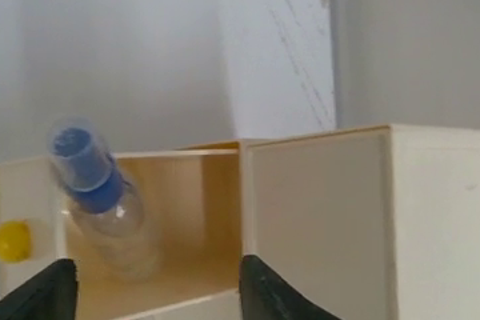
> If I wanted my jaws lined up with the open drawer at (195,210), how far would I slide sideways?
1.7 centimetres to the right.
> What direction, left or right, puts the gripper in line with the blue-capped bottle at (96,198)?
Left.
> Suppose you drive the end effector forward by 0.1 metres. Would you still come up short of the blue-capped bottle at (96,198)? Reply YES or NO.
NO.
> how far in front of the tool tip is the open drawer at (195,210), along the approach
13.1 centimetres.
